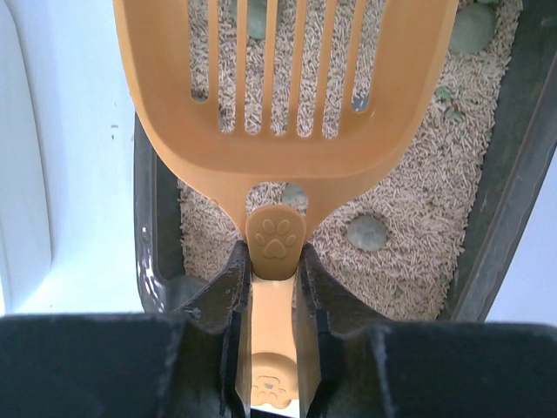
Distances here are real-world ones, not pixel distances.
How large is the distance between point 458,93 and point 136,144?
0.235 m

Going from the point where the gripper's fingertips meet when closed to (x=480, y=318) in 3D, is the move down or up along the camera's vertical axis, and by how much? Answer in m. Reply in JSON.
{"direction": "down", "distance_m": 0.053}

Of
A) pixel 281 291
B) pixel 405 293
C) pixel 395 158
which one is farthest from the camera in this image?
pixel 405 293

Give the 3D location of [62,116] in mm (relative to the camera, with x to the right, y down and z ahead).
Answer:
(-207, -88, 319)

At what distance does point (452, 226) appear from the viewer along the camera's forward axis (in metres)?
0.260

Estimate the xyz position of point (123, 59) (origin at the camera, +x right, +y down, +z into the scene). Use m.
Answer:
(-0.050, -0.047, 0.106)

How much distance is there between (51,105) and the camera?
1.041 ft

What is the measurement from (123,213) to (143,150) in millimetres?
121

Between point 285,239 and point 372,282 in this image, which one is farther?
point 372,282

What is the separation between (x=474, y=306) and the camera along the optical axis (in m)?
0.210

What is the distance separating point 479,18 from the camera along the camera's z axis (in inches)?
8.72

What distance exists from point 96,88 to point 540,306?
43.3 cm

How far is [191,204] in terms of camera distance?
28.8 centimetres

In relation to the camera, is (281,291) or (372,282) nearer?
(281,291)

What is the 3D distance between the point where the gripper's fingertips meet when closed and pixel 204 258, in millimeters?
171

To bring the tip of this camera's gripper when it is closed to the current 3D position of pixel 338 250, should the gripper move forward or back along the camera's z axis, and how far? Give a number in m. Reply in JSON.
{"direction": "forward", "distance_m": 0.136}

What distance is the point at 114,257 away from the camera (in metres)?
0.352

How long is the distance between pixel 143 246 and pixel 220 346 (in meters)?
0.213

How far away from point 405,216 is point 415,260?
1.43 inches

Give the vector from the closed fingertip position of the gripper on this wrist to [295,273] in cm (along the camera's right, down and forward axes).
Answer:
(0.7, 0.8, -1.6)

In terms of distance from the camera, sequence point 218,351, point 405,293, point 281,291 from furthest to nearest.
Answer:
point 405,293 → point 281,291 → point 218,351

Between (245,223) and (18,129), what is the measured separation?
28.8 centimetres

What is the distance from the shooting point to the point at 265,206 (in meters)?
0.127

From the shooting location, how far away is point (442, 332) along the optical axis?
0.033m

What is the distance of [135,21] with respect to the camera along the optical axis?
0.105 meters

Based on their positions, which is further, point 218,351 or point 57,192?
point 57,192

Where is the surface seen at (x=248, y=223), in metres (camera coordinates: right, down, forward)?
(-0.012, 0.005, 0.127)
